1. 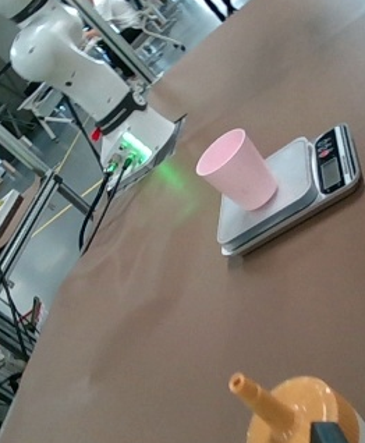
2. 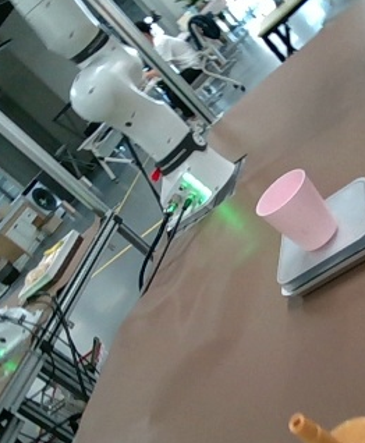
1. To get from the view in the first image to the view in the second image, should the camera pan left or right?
Left
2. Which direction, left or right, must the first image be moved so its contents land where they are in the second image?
Right
